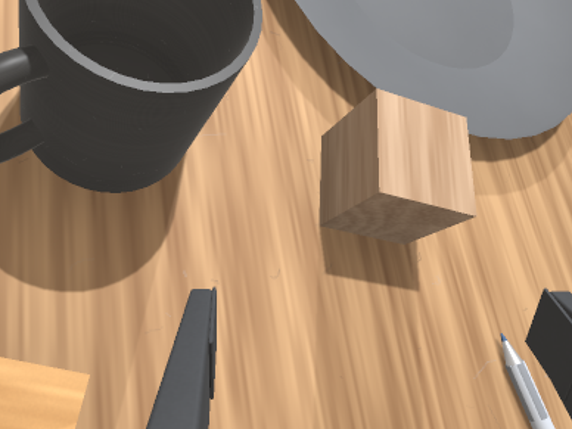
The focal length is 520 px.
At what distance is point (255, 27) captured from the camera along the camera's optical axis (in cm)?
16.3

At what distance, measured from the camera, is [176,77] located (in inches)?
9.21

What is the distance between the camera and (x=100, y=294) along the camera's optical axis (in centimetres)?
20.0

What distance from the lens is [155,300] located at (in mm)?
209

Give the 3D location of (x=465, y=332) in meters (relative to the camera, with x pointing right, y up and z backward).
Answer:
(0.089, -0.058, -0.273)

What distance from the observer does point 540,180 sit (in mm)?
336

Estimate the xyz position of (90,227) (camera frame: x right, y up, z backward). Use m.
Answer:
(-0.079, -0.005, -0.206)

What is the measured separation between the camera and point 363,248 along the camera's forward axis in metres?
0.26

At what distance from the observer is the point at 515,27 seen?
37.1 cm

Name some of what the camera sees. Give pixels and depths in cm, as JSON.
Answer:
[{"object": "mug", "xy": [123, 16], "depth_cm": 21.1}]

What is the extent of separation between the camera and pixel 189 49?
0.21 meters

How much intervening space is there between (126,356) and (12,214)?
0.07 metres
